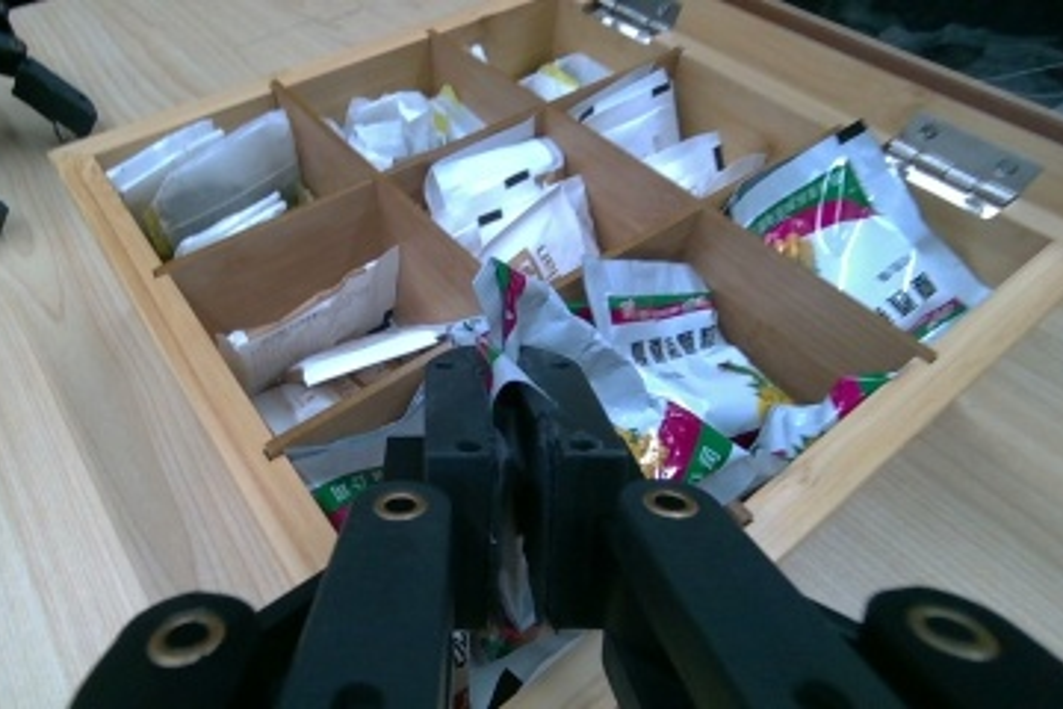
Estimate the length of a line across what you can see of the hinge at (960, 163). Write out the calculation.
True size ≈ 2.0 cm
Edges: (945, 195), (974, 137)
Size in pixels = √((974 - 945)² + (195 - 137)²) = 65 px
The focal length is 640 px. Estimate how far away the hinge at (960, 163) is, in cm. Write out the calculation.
Distance = focal length · true size / size in pixels = 640 · 2.0 / 65 = 19.7 cm
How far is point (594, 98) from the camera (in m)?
0.234
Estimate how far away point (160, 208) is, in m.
0.214
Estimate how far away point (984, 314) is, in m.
0.161
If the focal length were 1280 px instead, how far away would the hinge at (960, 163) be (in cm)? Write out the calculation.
Distance = focal length · true size / size in pixels = 1280 · 2.0 / 65 = 39.4 cm
